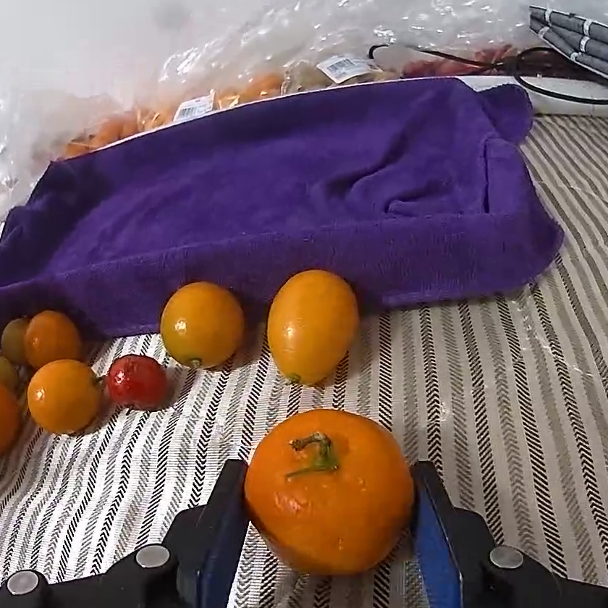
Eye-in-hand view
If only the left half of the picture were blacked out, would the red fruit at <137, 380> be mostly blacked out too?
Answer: yes
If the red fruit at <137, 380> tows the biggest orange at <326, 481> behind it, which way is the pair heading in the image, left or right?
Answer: left
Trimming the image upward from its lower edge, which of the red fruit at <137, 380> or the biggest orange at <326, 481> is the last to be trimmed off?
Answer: the red fruit
